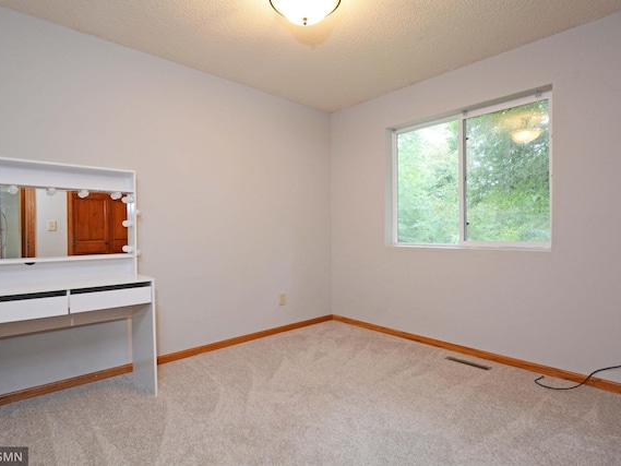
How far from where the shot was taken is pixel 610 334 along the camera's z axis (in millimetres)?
2248

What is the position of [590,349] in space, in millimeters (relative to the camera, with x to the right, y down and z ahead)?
(1835, 765, 2320)

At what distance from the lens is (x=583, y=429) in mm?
1808

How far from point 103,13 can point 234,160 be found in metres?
1.37

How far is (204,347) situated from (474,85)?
3.09 meters

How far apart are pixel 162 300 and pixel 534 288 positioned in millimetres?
2783

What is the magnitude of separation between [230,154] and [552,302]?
9.09 feet

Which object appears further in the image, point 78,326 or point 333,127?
point 333,127

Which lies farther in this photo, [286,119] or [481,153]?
[286,119]

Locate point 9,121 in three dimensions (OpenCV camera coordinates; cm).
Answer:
(-184, -68, 212)

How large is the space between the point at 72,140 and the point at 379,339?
9.55 ft

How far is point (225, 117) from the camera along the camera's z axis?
3.10 m

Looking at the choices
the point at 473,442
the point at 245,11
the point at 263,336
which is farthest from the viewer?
the point at 263,336

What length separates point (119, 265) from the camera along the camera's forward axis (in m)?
2.49

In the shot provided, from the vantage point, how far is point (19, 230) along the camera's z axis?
6.99 ft

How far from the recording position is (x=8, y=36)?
2116 millimetres

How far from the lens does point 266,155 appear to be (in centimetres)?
342

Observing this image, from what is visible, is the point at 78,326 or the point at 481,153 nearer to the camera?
the point at 78,326

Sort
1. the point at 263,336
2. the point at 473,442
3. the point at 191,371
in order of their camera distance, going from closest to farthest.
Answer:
the point at 473,442 < the point at 191,371 < the point at 263,336

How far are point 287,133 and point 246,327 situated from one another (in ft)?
6.45

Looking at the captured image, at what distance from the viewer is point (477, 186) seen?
2.98 m

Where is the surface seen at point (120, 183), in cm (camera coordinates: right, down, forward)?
(-136, -35, 249)

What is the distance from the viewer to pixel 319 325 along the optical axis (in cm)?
378
